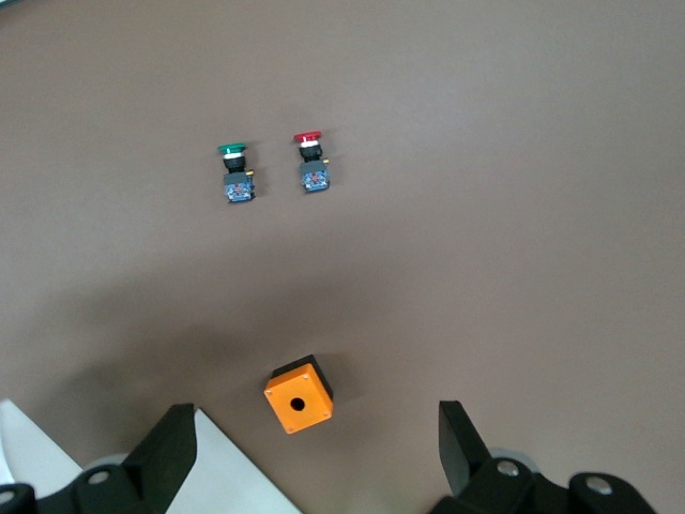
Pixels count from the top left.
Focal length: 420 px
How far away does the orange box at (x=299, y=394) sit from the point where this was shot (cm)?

59.0 cm

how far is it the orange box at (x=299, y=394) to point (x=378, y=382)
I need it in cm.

13.4 cm

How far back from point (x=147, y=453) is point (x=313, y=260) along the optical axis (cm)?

49.8 cm

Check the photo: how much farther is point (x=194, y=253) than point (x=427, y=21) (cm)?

8.4 cm

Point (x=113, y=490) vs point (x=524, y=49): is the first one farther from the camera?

no

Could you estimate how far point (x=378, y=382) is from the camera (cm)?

65.4 cm

